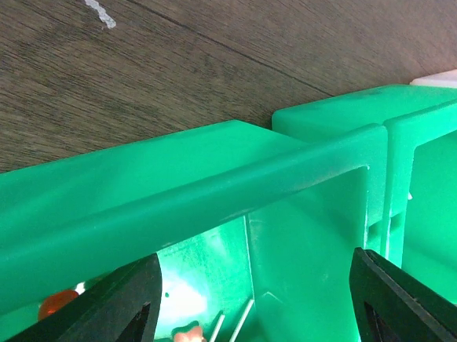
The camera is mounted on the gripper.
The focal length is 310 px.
Is the green plastic tray @ (248, 212) inside 8 cm of the manipulator's finger tips?
yes
